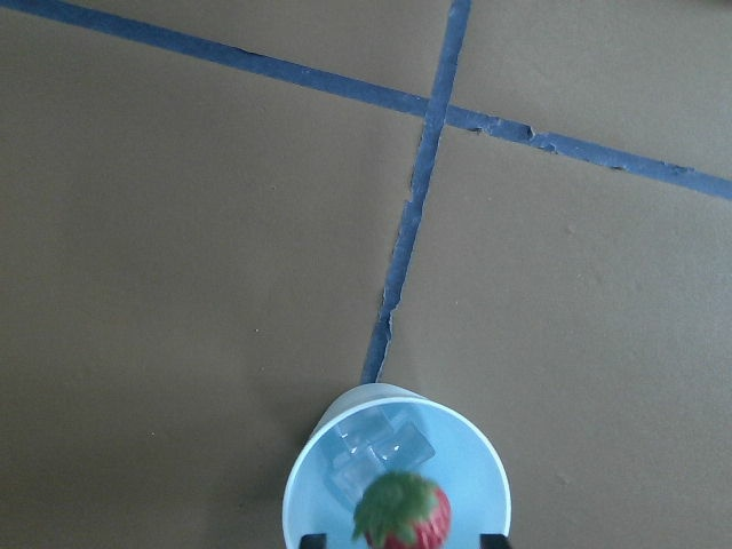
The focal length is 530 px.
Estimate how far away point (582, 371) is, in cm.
26.8
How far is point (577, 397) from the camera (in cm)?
26.8
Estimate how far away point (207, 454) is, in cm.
25.4
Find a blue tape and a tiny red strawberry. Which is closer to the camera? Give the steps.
Blue tape: at (451, 33), depth: about 26.5 cm
Tiny red strawberry: at (403, 511), depth: about 16.8 cm
Comparison: 16.8 < 26.5
Closer: tiny red strawberry
